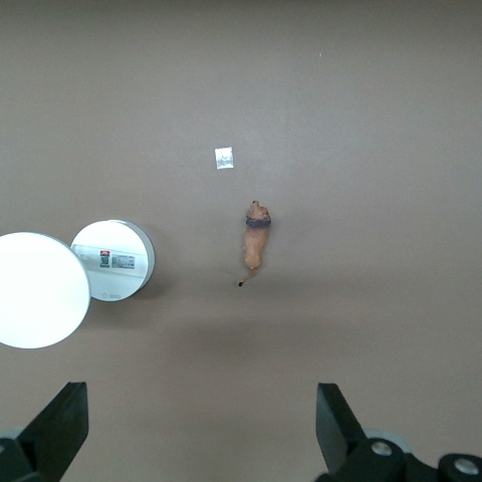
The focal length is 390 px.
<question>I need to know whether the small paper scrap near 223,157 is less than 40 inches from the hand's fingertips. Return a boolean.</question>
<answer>True</answer>
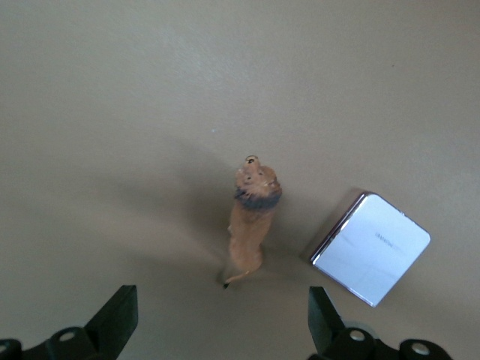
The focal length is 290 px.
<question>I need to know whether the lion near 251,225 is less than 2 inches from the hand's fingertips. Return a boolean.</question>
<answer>False</answer>
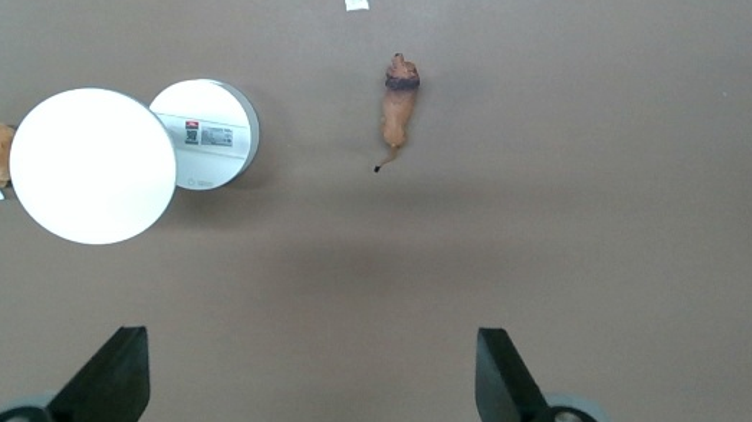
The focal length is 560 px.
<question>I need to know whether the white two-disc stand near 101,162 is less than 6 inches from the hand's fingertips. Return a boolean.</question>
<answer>False</answer>
